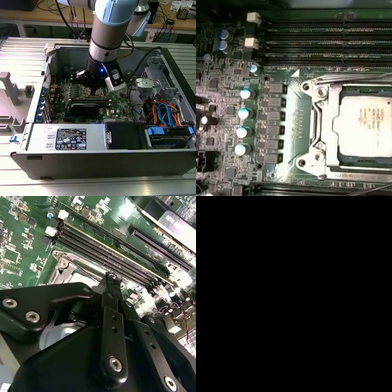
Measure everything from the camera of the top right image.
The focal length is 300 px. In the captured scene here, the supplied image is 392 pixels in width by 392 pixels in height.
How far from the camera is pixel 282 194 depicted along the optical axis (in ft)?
0.71

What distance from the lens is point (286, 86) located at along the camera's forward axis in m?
0.23

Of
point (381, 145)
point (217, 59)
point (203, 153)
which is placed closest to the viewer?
point (381, 145)

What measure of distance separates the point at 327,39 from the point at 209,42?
0.10m

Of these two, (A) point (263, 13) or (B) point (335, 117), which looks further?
(A) point (263, 13)

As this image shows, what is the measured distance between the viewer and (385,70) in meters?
0.21

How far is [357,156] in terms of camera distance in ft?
0.68

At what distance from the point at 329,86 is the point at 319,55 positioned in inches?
1.05

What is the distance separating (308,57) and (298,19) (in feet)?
0.10

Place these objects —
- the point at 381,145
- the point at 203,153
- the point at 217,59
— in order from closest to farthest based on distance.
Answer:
1. the point at 381,145
2. the point at 203,153
3. the point at 217,59

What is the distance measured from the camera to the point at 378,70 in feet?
0.70

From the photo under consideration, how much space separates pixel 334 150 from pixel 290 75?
6.7cm

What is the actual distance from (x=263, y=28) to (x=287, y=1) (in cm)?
2.9

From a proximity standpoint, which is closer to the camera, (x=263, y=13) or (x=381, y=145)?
(x=381, y=145)

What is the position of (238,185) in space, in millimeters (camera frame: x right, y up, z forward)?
(-37, -59, 211)

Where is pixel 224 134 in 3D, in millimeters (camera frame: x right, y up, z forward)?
(-52, -28, 237)

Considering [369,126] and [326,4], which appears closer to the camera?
[369,126]

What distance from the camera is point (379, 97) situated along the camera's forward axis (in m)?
0.20

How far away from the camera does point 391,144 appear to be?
19.8cm

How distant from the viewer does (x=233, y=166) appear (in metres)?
0.23

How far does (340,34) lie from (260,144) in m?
0.10

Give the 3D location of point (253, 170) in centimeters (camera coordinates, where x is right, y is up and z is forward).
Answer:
(-2.9, -5.3, 22.7)

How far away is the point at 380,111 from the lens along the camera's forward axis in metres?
0.20
